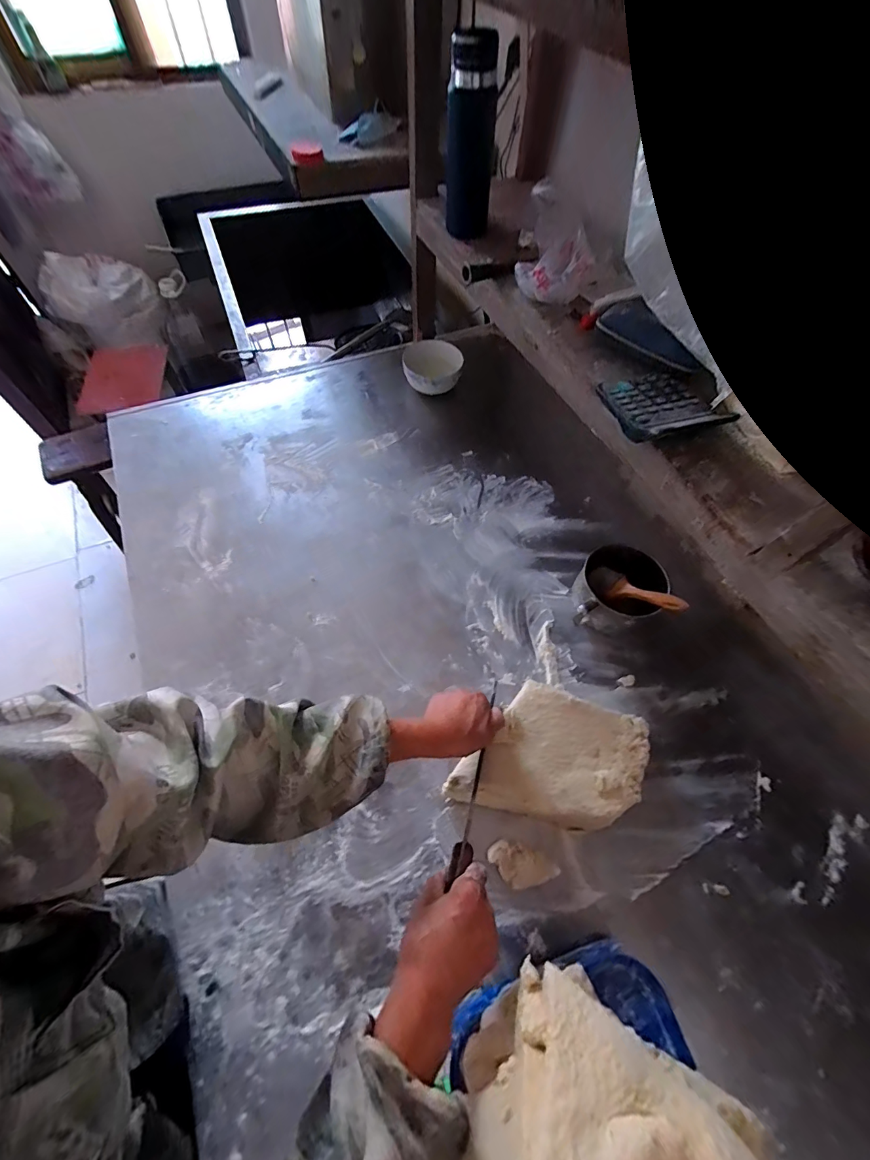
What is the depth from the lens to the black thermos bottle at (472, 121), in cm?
82.3
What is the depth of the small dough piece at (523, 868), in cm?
56.6
